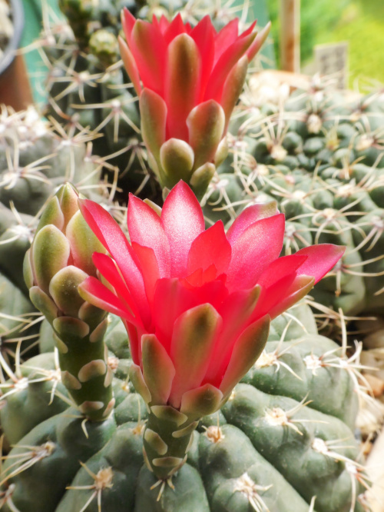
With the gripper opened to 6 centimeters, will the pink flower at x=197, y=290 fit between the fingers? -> yes
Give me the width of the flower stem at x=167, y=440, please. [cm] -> approximately 0.8 centimeters
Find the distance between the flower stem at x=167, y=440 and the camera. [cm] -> approximately 12.6 centimeters
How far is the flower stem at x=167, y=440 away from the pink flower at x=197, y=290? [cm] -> approximately 3.3 centimeters
